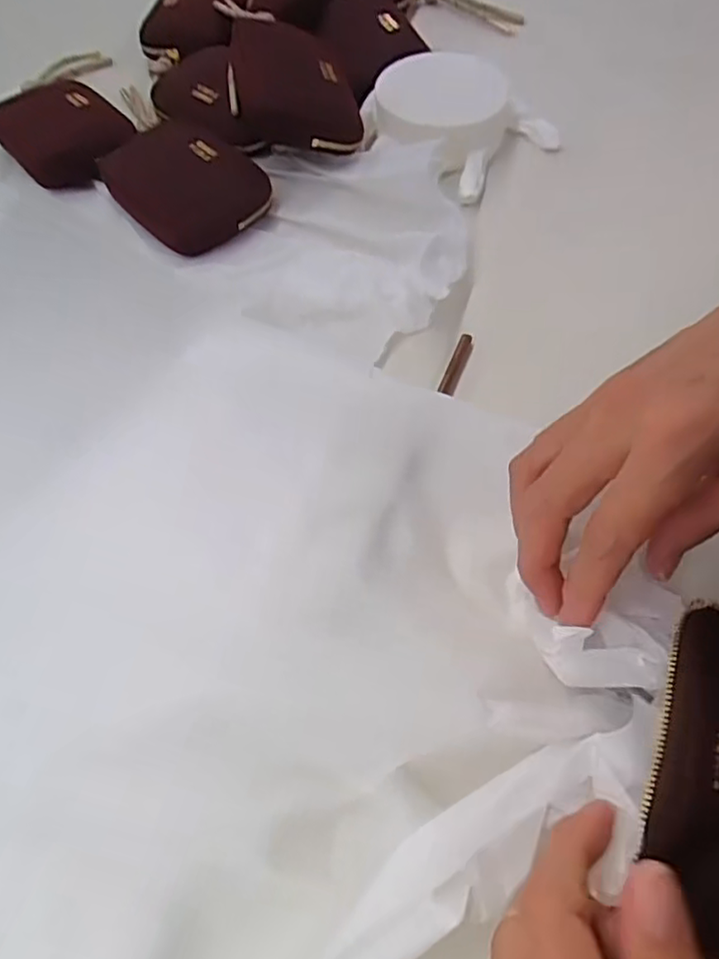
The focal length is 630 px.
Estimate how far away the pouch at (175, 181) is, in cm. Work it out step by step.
Edges: (137, 133), (238, 235)
Actual size: about 9.9 cm
Size in pixels = sqrt((238 - 137)^2 + (235 - 133)^2) = 144 px
Depth = focal length * actual size / size in pixels = 630 * 9.9 / 144 = 43.3 cm
